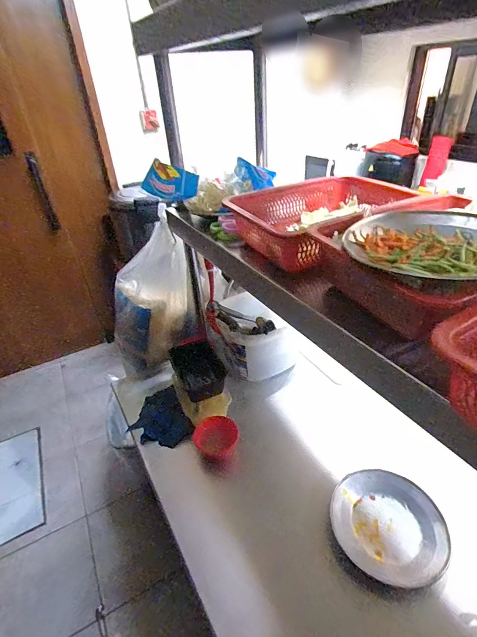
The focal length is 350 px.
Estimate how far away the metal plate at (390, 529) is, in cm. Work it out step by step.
Edges: (331, 528), (447, 528)
Real size ≈ 22.0 cm
Size in the image = 447 - 331 = 116 px
Depth = focal length × real size / size in the image = 350 × 22.0 / 116 = 66.4 cm
